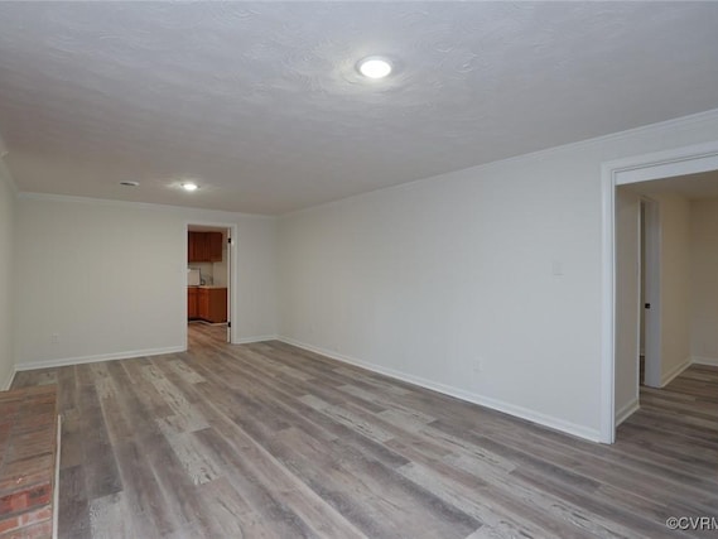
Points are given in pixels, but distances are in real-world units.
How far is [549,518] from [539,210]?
2.34 meters

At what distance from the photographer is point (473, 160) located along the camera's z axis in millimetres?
3627

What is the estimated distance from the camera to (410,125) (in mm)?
2695

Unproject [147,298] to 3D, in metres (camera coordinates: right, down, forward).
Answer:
(-3.30, 0.45, 5.79)

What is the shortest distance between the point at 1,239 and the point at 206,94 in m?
3.19

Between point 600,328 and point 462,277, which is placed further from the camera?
point 462,277

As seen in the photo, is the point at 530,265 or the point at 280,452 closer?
the point at 280,452

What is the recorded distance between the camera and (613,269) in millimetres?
3023

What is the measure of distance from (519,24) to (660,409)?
3.91 metres

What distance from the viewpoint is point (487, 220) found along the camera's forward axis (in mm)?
3798

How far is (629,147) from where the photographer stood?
292 centimetres

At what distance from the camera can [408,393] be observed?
4150 mm

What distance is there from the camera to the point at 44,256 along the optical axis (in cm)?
499

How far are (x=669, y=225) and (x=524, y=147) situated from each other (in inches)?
115

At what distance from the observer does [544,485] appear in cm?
243

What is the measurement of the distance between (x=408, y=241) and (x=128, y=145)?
2.97m

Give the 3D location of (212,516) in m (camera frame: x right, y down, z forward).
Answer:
(-0.80, 1.35, 2.05)

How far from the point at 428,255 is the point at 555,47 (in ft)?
8.87

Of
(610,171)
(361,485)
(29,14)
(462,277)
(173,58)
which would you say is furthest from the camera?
(462,277)

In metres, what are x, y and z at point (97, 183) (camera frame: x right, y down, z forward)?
(-3.05, -1.00, 4.31)

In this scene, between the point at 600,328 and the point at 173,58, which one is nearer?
the point at 173,58

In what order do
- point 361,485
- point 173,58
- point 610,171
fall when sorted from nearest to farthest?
point 173,58
point 361,485
point 610,171

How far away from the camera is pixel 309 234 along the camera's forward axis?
6258 millimetres
